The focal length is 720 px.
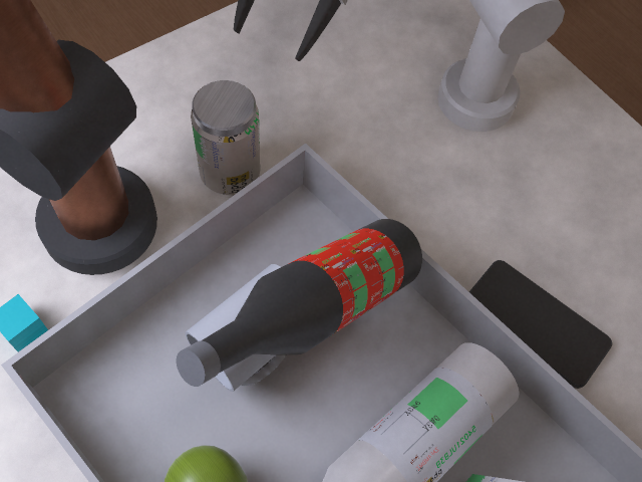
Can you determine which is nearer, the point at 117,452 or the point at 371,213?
the point at 117,452

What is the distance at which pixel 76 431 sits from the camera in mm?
731

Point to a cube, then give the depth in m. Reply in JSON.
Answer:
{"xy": [18, 322], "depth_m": 0.746}

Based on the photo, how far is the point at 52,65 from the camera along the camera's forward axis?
1.999 feet

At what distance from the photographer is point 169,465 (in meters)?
0.72

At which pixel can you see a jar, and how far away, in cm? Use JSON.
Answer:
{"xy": [226, 136], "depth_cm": 77.5}

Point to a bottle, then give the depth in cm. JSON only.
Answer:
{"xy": [310, 299], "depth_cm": 60.1}

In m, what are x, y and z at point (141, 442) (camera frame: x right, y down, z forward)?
(-0.183, 0.206, 0.730)

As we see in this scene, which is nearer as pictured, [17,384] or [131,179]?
[17,384]

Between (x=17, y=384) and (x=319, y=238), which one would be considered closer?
(x=17, y=384)

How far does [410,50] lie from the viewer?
3.316 ft

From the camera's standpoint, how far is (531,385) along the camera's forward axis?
0.76 meters

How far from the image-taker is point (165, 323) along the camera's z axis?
31.21 inches

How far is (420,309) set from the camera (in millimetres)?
820

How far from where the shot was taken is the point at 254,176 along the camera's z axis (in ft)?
2.85

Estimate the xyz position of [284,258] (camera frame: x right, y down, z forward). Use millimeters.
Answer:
(-43, 21, 840)

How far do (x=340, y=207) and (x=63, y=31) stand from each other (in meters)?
1.62

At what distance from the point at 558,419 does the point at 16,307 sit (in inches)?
22.96

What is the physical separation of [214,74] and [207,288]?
1.045 feet

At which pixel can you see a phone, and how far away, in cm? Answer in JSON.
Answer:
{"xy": [543, 322], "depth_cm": 81.6}

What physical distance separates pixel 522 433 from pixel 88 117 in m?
0.54
